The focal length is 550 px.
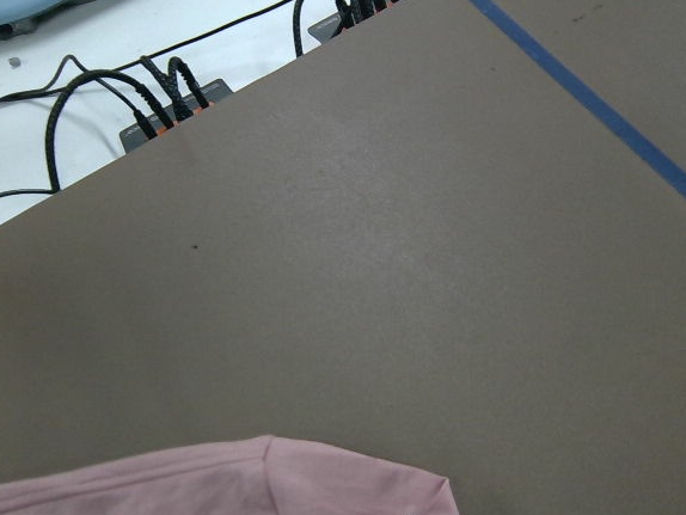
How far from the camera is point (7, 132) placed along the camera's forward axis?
1.577ft

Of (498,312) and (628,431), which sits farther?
(498,312)

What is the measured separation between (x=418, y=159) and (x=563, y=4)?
0.137 metres

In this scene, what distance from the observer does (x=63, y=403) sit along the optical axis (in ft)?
0.836

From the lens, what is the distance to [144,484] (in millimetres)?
233

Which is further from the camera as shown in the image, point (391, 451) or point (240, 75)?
point (240, 75)

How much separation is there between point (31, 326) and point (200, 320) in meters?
0.086

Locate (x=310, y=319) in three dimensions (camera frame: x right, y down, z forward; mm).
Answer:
(-15, 29, 257)

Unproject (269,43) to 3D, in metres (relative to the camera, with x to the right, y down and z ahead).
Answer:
(-0.060, -0.175, 0.456)

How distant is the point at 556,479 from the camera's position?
213 millimetres

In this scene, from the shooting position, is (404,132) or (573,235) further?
(404,132)

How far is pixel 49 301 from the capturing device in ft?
0.918

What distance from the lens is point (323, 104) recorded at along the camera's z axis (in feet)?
1.025

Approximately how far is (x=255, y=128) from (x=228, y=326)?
0.117 meters

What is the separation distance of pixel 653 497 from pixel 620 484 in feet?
0.039

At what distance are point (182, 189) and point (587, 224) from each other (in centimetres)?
20.7

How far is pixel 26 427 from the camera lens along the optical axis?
25.2 cm

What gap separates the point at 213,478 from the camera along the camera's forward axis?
0.230 metres

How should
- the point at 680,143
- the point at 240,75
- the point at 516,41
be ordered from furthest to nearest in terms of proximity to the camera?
the point at 240,75, the point at 516,41, the point at 680,143

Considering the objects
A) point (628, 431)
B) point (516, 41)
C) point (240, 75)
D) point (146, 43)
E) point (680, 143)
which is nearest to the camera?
point (628, 431)

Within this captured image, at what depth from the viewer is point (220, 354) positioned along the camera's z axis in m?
0.255

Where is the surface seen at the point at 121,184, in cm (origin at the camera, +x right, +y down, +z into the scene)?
(-12.2, -4.0, 30.7)

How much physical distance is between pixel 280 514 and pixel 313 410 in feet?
0.140
